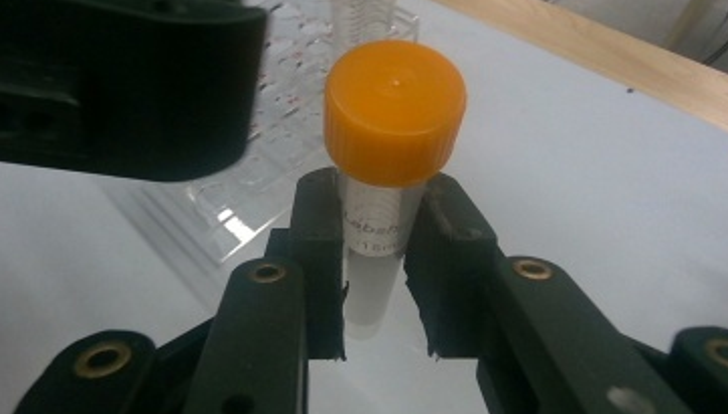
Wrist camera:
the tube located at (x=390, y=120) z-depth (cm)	5
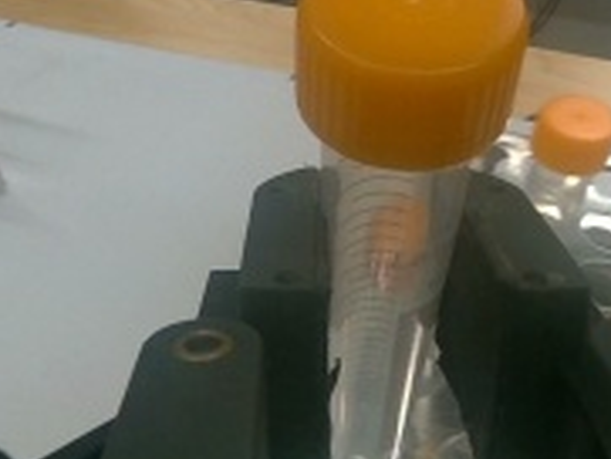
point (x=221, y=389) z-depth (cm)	7
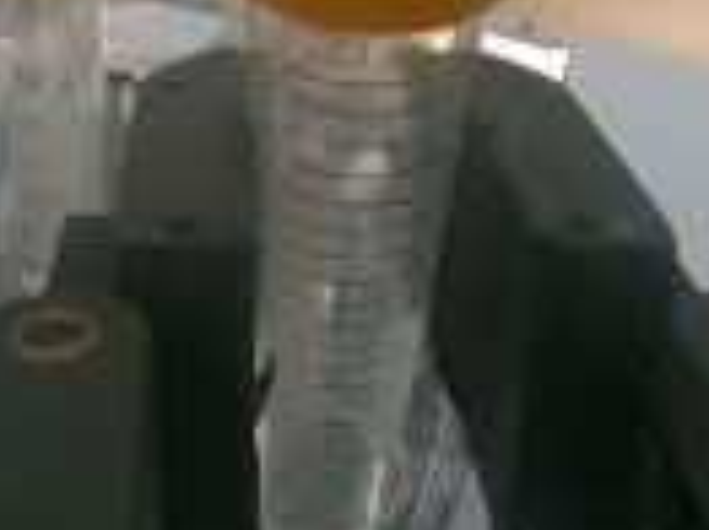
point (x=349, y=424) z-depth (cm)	10
